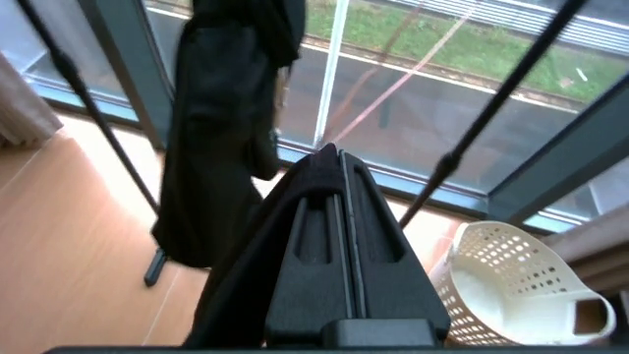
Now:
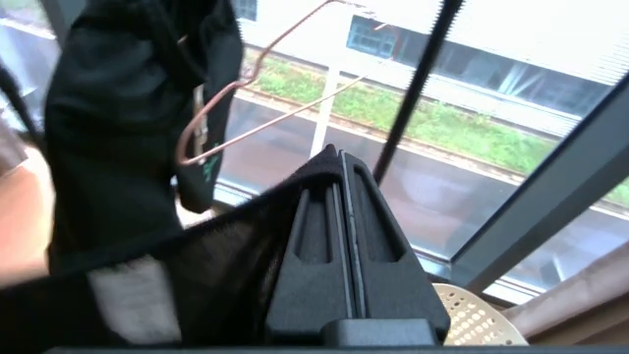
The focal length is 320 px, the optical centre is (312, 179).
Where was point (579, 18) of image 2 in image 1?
out of view
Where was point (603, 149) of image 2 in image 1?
out of view
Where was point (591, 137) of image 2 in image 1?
out of view
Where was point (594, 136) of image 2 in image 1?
out of view
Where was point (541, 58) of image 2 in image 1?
out of view
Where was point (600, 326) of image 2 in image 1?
out of view
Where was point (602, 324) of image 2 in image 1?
out of view
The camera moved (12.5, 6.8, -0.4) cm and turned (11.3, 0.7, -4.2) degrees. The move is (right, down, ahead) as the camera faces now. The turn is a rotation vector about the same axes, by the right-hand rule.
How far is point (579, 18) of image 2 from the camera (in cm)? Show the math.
Same point in image 1: out of view, so can't triangulate
Depth ≈ 46.8 cm
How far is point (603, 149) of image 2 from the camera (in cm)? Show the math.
Same point in image 1: out of view, so can't triangulate
Depth ≈ 50.4 cm
